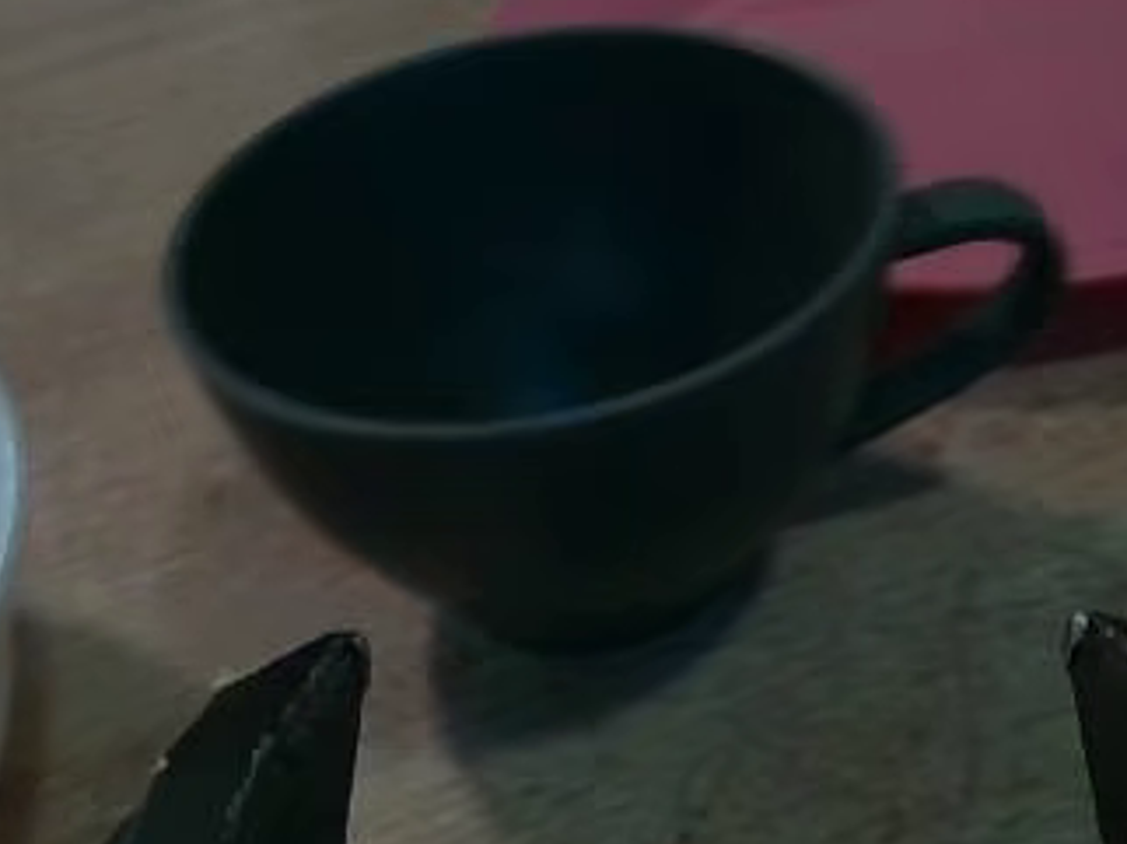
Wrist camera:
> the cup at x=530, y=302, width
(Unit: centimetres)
about 9.2 cm
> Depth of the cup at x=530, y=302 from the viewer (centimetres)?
about 23.0 cm
